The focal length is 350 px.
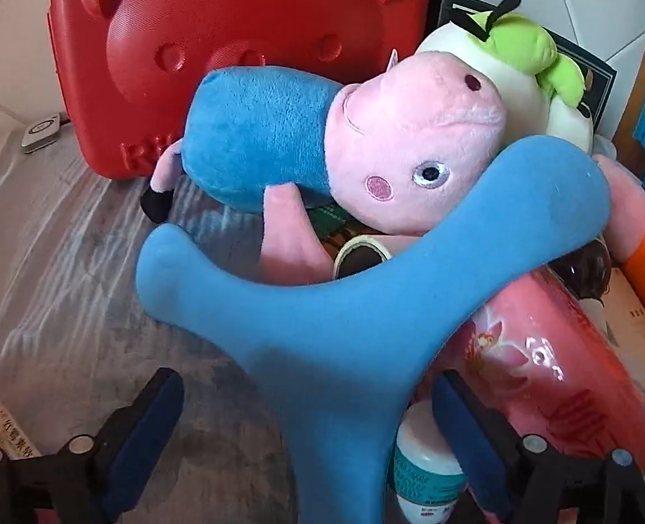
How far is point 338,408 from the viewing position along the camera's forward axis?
0.368ft

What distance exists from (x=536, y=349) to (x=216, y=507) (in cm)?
14.4

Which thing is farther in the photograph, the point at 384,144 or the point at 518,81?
the point at 518,81

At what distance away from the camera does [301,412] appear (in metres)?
0.117

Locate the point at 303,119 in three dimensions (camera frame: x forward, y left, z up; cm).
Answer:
(15.7, 0.8, 6.9)

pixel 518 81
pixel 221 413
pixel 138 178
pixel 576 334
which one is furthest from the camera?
pixel 138 178

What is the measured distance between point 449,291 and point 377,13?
202 millimetres

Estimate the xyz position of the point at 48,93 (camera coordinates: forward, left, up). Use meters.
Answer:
(0.350, 0.398, 0.259)

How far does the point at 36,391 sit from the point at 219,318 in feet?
0.407

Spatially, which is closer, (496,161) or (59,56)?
(496,161)

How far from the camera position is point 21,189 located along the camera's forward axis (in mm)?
258

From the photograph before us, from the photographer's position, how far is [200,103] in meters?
0.167

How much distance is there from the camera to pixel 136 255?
213 mm

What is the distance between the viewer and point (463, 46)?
0.179 m

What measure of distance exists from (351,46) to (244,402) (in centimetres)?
23.2

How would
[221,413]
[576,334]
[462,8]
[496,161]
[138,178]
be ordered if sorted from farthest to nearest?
[138,178] → [462,8] → [221,413] → [496,161] → [576,334]

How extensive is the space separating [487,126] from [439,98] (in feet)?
0.074

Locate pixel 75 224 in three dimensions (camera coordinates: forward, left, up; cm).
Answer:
(22.8, 19.9, 3.3)

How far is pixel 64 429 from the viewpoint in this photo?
0.126 m

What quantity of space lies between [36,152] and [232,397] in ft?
1.355

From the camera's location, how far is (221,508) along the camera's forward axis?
11.9 centimetres

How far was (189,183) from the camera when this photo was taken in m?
0.275

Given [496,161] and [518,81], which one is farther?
[518,81]
